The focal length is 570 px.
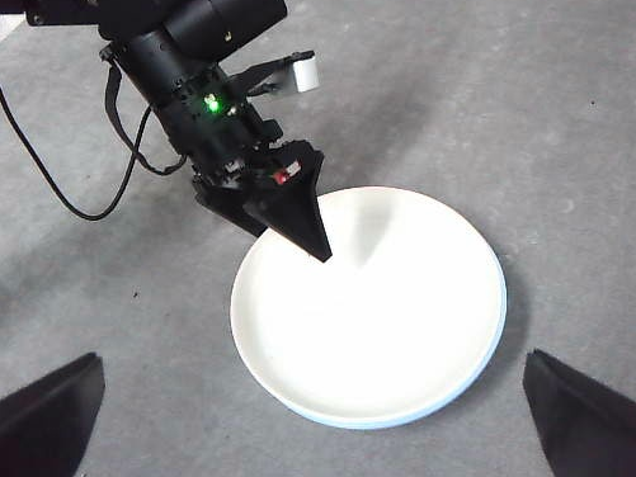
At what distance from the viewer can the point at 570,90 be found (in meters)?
0.546

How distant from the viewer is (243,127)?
0.364 meters

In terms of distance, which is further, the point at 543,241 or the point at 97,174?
the point at 97,174

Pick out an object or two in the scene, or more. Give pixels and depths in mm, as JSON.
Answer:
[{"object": "white plate", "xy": [380, 312], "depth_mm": 452}]

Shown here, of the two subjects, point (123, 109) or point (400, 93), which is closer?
point (400, 93)

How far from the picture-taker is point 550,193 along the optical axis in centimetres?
48.8

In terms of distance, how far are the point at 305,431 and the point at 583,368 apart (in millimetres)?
202

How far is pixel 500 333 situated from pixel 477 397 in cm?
5.3

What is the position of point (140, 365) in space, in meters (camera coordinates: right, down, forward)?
(-0.148, 0.106, 0.477)

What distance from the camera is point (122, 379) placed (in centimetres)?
47.3

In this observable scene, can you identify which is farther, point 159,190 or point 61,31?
point 61,31

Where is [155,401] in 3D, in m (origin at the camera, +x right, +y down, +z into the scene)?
(-0.129, 0.130, 0.457)

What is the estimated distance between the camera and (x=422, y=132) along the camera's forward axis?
55.6 centimetres

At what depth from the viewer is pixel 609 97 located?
53.2cm

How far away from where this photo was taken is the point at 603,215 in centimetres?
46.7

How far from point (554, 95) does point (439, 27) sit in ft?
0.526

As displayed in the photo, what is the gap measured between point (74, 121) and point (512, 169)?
49.7cm

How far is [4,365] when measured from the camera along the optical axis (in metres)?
0.505
